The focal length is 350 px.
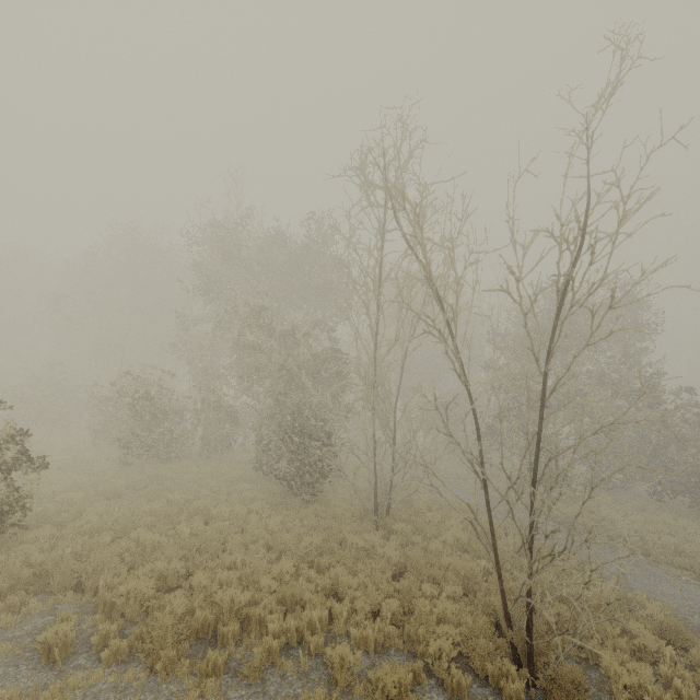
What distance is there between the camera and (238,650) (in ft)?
19.7

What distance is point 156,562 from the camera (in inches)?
304

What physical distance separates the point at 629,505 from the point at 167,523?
20361 mm

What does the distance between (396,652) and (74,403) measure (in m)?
28.1

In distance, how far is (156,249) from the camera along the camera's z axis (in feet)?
87.5

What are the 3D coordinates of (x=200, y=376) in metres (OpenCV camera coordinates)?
(-7.86, 1.41, 18.42)

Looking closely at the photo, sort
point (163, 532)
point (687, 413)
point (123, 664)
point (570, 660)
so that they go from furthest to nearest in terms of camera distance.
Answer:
point (687, 413) > point (163, 532) > point (570, 660) > point (123, 664)

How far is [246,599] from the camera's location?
6.68 meters

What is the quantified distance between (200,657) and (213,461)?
1402cm

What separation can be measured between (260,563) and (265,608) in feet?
4.83

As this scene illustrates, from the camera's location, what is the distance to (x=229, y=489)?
14578mm

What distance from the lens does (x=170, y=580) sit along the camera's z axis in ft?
26.1

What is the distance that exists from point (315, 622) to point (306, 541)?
9.99 feet

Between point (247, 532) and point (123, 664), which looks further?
point (247, 532)

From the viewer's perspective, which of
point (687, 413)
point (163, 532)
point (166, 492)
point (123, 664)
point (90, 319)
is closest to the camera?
point (123, 664)

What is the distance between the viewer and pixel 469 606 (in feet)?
25.8

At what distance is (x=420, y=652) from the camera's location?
20.3ft

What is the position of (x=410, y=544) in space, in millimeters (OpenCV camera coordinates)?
(1934, 6184, 11148)

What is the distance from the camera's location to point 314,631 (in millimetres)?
6633

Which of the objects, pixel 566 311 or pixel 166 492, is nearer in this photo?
pixel 166 492

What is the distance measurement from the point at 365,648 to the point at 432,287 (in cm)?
683

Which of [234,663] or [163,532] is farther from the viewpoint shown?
[163,532]
